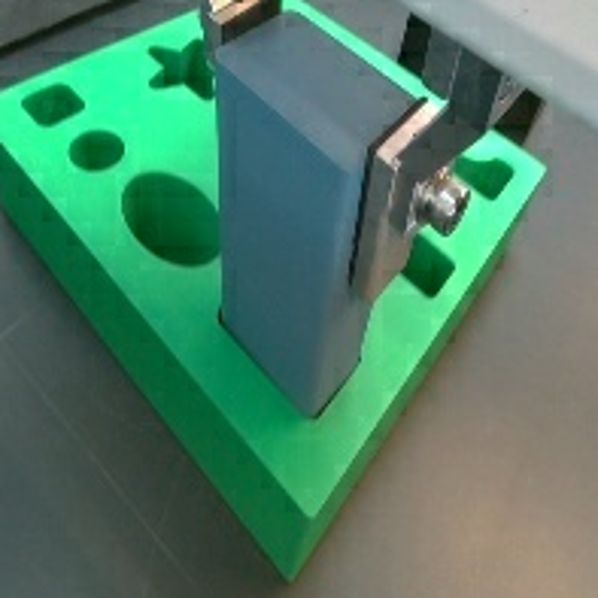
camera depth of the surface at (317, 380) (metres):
0.157
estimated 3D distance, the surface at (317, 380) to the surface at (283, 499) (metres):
0.033
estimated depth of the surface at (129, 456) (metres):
0.206
